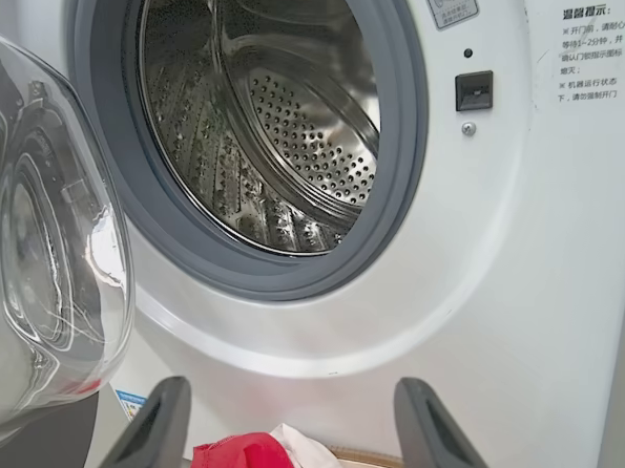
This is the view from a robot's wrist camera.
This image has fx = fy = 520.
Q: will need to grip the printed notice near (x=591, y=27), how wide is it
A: 2.9 cm
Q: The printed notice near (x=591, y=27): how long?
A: 4.7 cm
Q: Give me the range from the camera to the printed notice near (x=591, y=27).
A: 25.3 cm
